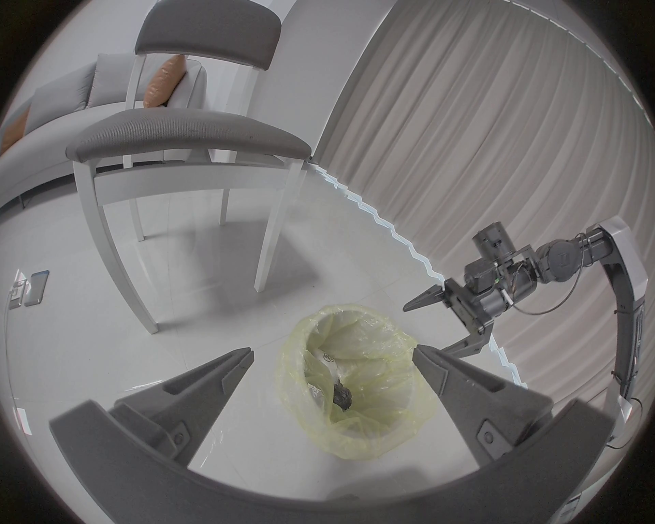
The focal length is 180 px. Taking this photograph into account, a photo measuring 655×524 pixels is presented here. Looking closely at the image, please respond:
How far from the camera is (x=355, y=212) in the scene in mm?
1410

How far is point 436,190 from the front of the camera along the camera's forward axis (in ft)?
3.69

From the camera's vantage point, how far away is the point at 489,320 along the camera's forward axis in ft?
0.56

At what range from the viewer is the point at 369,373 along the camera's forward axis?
0.35 metres

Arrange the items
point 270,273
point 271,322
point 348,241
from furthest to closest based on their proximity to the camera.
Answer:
point 348,241, point 270,273, point 271,322

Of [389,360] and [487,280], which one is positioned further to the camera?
[389,360]

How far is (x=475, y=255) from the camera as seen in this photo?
1011mm

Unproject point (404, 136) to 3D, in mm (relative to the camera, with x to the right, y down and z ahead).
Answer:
(604, -1015, 1172)

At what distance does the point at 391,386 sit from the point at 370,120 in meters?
1.86

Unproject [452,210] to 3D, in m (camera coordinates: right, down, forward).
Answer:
(0.867, -0.365, 1.067)

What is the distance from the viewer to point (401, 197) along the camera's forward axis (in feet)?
4.40

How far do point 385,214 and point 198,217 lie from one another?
134.5cm

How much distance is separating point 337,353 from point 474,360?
0.91m

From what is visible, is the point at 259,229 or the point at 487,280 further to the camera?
the point at 259,229

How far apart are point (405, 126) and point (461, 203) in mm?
775

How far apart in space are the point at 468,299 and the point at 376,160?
62.55 inches

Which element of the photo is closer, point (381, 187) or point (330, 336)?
point (330, 336)

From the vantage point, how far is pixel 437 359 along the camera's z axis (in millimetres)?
66

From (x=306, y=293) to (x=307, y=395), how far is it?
1.426 feet

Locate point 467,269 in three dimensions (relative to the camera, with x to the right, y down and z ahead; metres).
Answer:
(0.181, 0.008, 0.196)

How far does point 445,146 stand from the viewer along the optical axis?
1.01 metres

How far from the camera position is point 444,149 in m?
1.03

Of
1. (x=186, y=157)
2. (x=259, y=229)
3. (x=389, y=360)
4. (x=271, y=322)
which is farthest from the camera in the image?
(x=259, y=229)
